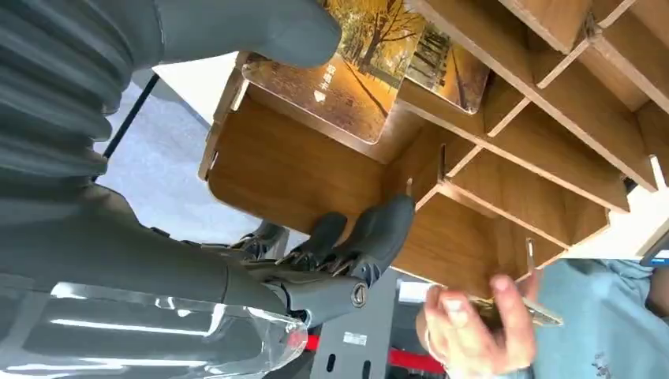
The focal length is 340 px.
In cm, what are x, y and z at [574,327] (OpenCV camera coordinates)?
(42.2, 23.9, 59.6)

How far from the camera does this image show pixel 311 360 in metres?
1.029

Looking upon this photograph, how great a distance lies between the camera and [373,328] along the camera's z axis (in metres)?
0.940

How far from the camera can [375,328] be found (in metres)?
0.939

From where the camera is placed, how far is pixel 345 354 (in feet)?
2.995

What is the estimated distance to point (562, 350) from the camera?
582 mm

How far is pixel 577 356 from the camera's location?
1.874 ft

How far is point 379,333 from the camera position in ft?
3.050

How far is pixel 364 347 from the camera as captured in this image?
916 millimetres

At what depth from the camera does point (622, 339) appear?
1.900 ft

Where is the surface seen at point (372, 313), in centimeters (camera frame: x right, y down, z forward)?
(10.6, 34.4, 96.1)

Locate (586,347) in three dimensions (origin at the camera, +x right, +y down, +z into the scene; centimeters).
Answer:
(42.8, 26.6, 57.5)
